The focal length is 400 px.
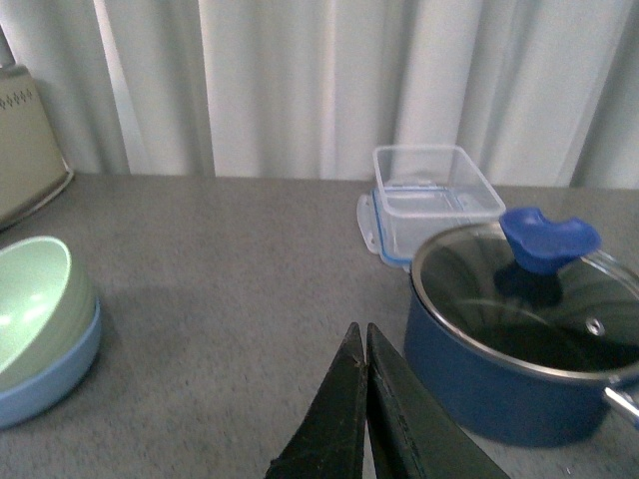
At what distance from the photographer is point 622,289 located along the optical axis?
282mm

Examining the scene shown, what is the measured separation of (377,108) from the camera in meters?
0.612

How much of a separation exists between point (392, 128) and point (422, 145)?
62mm

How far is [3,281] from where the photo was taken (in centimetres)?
33.4

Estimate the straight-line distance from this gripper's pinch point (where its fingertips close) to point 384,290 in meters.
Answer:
0.334

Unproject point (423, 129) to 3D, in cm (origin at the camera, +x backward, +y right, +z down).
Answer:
(-61.0, 16.0, -17.7)

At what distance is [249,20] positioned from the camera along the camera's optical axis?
1.814ft

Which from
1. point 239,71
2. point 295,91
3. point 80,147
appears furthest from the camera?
point 80,147

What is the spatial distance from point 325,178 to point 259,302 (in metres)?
0.333

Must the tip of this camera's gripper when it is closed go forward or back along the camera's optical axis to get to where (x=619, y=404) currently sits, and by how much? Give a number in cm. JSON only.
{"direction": "forward", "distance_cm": 12.9}

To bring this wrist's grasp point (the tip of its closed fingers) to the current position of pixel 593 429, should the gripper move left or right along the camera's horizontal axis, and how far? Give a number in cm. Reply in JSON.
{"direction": "right", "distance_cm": 18.2}

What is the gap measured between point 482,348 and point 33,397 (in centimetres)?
29.6

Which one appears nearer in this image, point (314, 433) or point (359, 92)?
point (314, 433)

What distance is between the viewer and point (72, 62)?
60.5cm

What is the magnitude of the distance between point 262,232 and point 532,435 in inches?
14.78

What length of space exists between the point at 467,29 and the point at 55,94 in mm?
620

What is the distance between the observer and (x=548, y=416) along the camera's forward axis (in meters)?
0.249

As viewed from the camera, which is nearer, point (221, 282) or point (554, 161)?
point (221, 282)

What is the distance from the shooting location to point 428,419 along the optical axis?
0.068 meters

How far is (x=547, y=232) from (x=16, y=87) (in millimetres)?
671

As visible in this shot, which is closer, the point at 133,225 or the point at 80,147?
the point at 133,225

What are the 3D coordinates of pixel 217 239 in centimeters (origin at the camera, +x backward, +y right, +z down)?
(-51.7, -13.4, -0.7)

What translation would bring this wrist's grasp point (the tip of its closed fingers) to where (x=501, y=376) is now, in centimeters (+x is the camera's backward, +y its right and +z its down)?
(-14.1, 10.3, 5.8)

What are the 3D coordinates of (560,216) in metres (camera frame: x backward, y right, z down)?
(-0.575, 0.351, -0.041)

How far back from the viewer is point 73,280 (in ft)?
0.923

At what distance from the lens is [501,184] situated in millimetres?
670

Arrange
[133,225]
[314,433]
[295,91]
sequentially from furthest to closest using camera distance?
[295,91] → [133,225] → [314,433]
